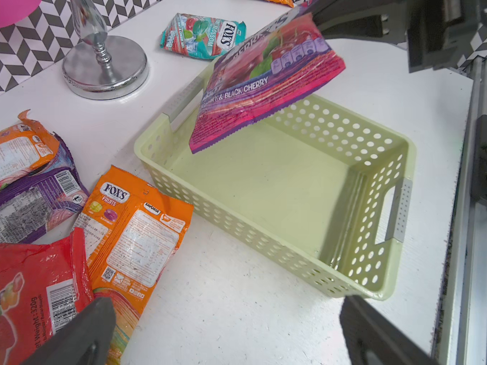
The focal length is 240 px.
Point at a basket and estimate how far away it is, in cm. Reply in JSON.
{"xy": [261, 233], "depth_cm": 24.5}
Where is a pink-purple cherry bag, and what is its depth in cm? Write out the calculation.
Position in the image: (265, 77)
Edges: (196, 121), (323, 36)
Apparent size = sqrt((323 - 196)^2 + (121 - 36)^2) = 153 px
Real size: about 12.7 cm
Distance = focal length * real size / apparent size = 240 * 12.7 / 153 = 19.9 cm
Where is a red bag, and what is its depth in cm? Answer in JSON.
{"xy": [1, 289], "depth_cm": 22.0}
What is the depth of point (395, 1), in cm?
15.3
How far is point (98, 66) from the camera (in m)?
0.419
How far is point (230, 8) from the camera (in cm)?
58.2
